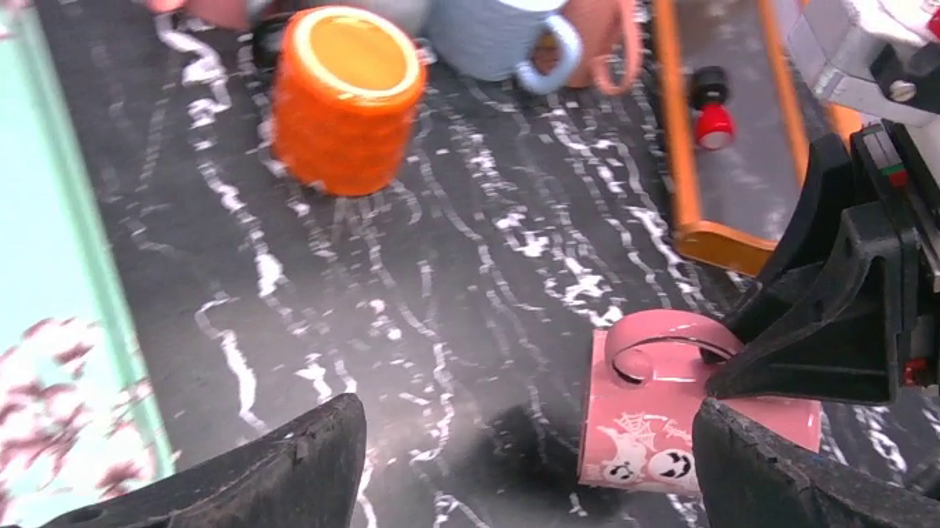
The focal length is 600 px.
Q: If the camera swivels sideways, in which direction, right or left, does the green floral tray at (66, 444) get centred before it is lost?
A: Left.
Q: Is the horizontal gap from the green floral tray at (66, 444) to the right edge bigger than half the image width?
A: Yes.
